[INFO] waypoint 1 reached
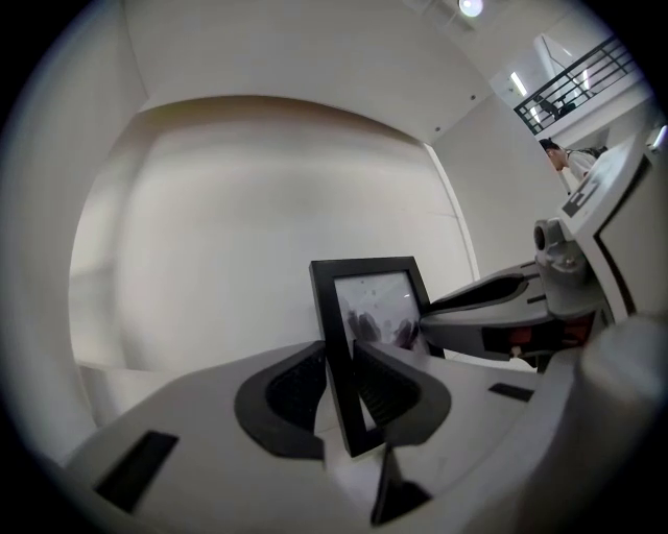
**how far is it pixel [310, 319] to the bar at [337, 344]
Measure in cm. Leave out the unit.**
8.1

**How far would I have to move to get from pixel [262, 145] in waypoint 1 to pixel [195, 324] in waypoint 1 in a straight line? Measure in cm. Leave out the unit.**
30.2

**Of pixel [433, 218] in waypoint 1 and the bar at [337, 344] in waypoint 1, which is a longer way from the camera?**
pixel [433, 218] in waypoint 1

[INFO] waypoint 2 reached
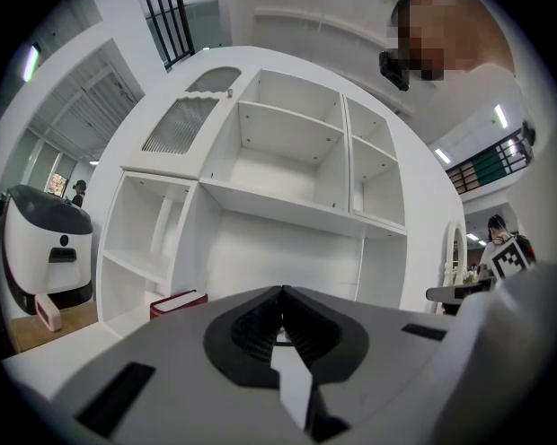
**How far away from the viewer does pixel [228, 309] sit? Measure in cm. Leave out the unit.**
6.5

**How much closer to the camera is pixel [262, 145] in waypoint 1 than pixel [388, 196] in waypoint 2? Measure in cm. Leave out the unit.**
25.9

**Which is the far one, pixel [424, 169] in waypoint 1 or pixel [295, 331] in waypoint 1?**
pixel [424, 169] in waypoint 1

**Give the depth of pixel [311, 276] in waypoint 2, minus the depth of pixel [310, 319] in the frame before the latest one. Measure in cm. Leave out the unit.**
39.0

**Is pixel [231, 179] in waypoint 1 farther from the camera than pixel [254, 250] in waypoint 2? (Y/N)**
N

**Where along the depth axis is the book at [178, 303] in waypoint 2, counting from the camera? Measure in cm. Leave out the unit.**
22.0

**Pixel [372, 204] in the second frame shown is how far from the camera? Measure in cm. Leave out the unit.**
58.1

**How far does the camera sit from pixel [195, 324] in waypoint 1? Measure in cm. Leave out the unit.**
14.7

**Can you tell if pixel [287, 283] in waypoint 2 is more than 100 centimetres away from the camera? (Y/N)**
N

